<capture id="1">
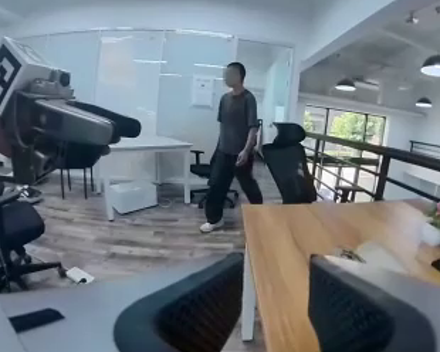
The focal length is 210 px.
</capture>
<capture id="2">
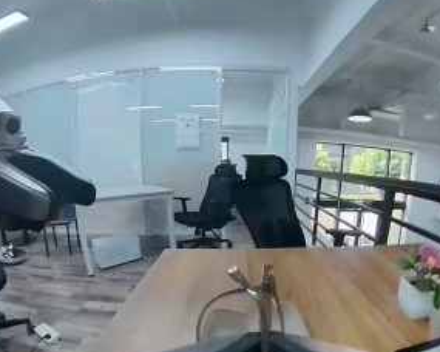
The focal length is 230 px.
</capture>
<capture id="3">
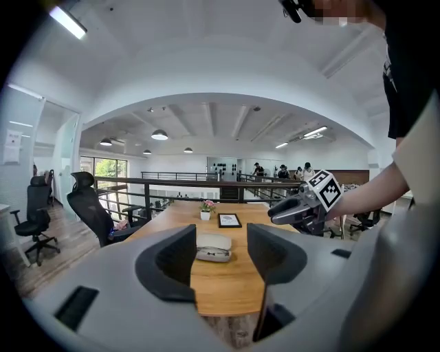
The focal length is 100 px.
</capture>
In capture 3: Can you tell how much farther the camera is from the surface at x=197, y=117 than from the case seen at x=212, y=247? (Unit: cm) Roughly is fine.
394 centimeters

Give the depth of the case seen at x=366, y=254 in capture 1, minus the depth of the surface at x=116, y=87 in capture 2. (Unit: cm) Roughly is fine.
-289 centimeters

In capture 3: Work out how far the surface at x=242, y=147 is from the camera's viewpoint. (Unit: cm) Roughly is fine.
600 centimeters

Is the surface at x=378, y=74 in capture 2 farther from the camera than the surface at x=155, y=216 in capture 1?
yes

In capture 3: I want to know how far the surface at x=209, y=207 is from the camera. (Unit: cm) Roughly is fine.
70 centimeters

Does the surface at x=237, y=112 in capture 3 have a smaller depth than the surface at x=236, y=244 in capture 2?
no

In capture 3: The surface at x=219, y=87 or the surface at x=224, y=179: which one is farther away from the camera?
the surface at x=224, y=179

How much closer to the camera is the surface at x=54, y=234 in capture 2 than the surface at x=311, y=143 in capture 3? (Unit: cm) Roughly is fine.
162 centimeters

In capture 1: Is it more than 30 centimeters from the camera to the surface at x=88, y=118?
no

